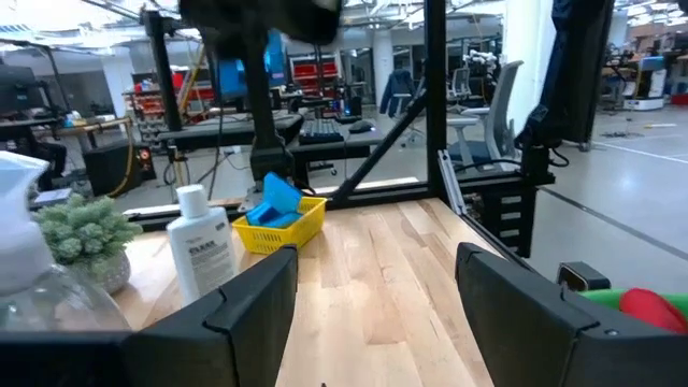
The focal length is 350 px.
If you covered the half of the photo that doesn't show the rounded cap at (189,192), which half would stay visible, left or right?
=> left
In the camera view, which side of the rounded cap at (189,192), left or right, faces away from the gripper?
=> left
